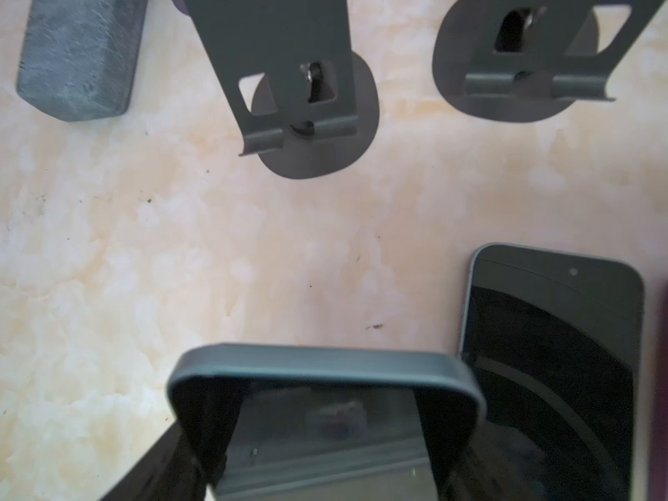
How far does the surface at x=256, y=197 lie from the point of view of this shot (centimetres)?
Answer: 17.7 centimetres
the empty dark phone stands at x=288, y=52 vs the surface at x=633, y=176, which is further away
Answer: The surface at x=633, y=176
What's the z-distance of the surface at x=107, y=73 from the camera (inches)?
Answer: 7.1 inches
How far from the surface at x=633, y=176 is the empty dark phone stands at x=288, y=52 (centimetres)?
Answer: 17.5 centimetres
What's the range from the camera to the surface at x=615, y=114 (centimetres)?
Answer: 15.4 centimetres
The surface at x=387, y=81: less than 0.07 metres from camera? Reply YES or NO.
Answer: NO
